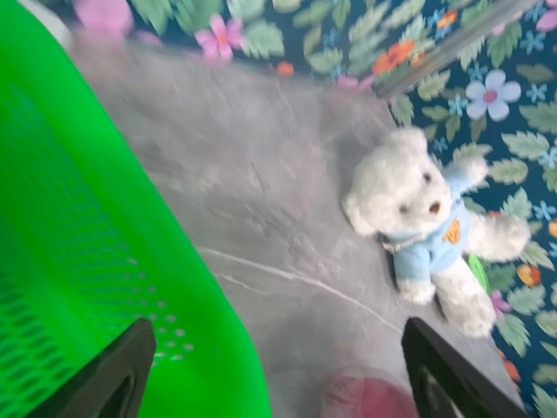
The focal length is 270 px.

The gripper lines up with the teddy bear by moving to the right.
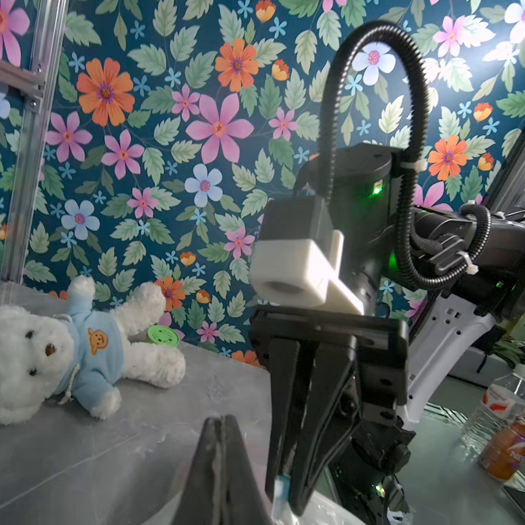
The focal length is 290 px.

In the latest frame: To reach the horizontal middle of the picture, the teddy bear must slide right.
